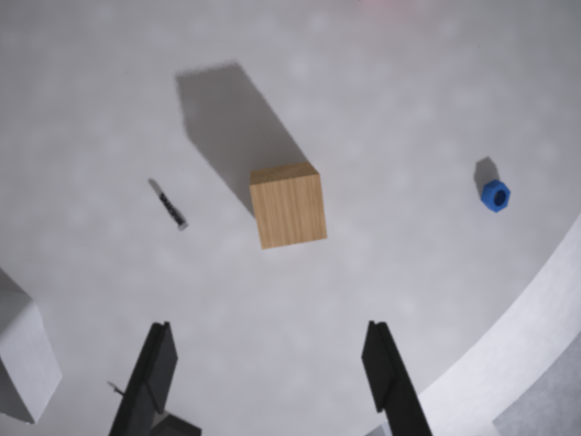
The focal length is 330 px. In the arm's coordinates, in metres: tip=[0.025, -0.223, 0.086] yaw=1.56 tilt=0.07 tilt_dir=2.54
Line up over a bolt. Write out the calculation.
Bolt: pixel (173, 213)
Going straight down, the gripper lands at: (262, 239)
Error right in the picture ≈ -0.070 m
Error up in the picture ≈ 0.007 m
Picture right, in the arm's axes = (cos(yaw), sin(yaw)) = (cos(1.56), sin(1.56)) = (0.011, 1.000)
Picture up, in the arm's axes = (-sin(yaw), cos(yaw)) = (-1.000, 0.011)
Move = error right × picture right + error up × picture up = -0.070 × (0.011, 1.000) + 0.007 × (-1.000, 0.011) = (-0.008, -0.070) m
Target = tip + move = (0.025, -0.223) + (-0.008, -0.070) = (0.017, -0.293) m
Length of the move = √((-0.008)² + (-0.070)²) = 0.070 m
Lined up before moving (within 0.02 m)? 0.070 ≥ 0.02, so no
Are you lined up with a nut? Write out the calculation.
Nut: pixel (500, 197)
Going straight down, the gripper lands at: (262, 239)
Error right in the picture ≈ 0.226 m
Error up in the picture ≈ 0.016 m
Picture right, in the arm's axes = (cos(yaw), sin(yaw)) = (cos(1.56), sin(1.56)) = (0.011, 1.000)
Picture up, in the arm's axes = (-sin(yaw), cos(yaw)) = (-1.000, 0.011)
Move = error right × picture right + error up × picture up = 0.226 × (0.011, 1.000) + 0.016 × (-1.000, 0.011) = (-0.014, 0.226) m
Target = tip + move = (0.025, -0.223) + (-0.014, 0.226) = (0.011, 0.003) m
Length of the move = √((-0.014)² + 0.226²) = 0.226 m
Lined up (within 0.02 m)? 0.226 ≥ 0.02, so no
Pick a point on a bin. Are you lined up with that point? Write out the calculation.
Bin: pixel (13, 344)
Going straight down, the gripper lands at: (262, 239)
Error right in the picture ≈ -0.244 m
Error up in the picture ≈ -0.109 m
Picture right, in the arm's axes = (cos(yaw), sin(yaw)) = (cos(1.56), sin(1.56)) = (0.011, 1.000)
Picture up, in the arm's axes = (-sin(yaw), cos(yaw)) = (-1.000, 0.011)
Move = error right × picture right + error up × picture up = -0.244 × (0.011, 1.000) + (-0.109) × (-1.000, 0.011) = (0.106, -0.245) m
Target = tip + move = (0.025, -0.223) + (0.106, -0.245) = (0.131, -0.468) m
Length of the move = √(0.106² + (-0.245)²) = 0.267 m
Lined up (within 0.02 m)? 0.267 ≥ 0.02, so no
